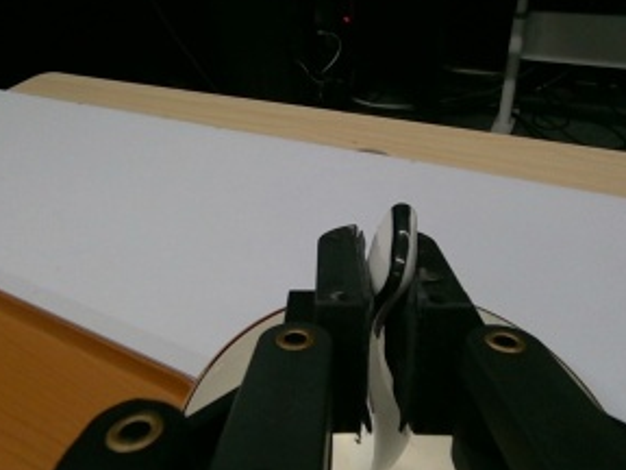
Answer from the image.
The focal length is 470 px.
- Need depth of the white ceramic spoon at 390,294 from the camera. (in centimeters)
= 8.8
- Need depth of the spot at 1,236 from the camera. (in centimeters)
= 37.1
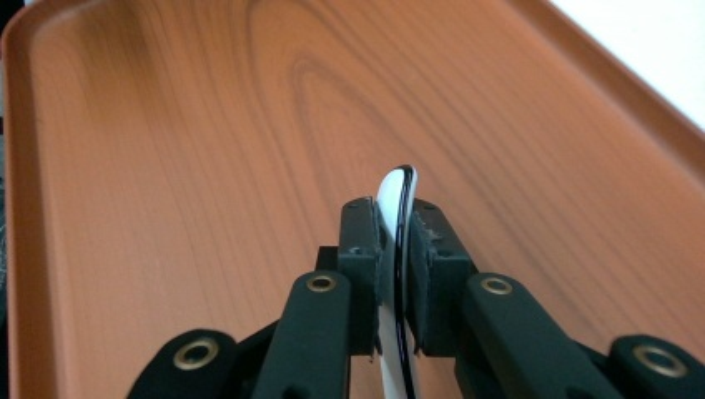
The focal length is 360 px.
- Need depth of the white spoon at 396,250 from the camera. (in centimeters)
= 9.0
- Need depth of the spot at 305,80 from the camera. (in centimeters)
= 18.4
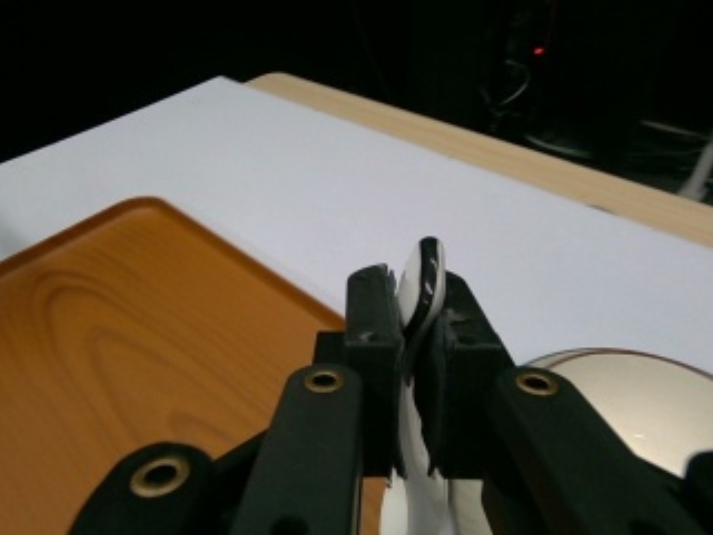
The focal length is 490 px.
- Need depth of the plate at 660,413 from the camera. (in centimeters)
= 21.8
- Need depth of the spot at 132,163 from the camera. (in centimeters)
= 52.3
